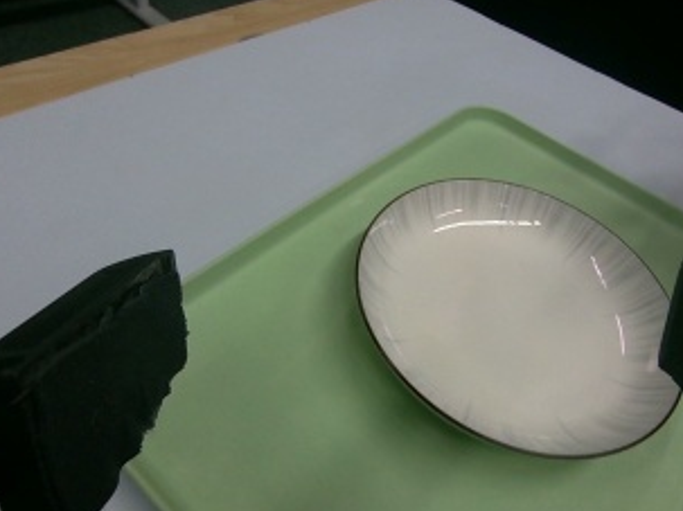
Question: Not the length, the width: how wide is the plate?
Answer: 178 mm

Question: Order the tray and the plate by distance to the camera: which is closest?
Answer: the tray

